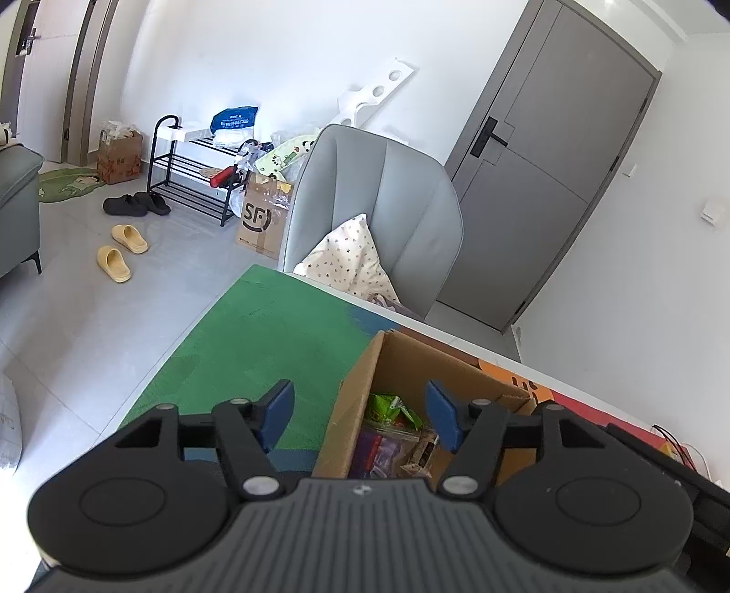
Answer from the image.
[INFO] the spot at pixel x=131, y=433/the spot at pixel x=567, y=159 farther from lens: the spot at pixel x=567, y=159
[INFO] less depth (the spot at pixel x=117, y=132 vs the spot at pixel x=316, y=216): the spot at pixel x=316, y=216
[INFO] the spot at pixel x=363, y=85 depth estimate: 1.41 meters
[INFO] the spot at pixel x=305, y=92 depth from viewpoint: 1.47 meters
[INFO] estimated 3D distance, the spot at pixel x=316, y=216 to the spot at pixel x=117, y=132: 1.90 meters
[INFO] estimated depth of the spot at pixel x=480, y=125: 1.42 meters
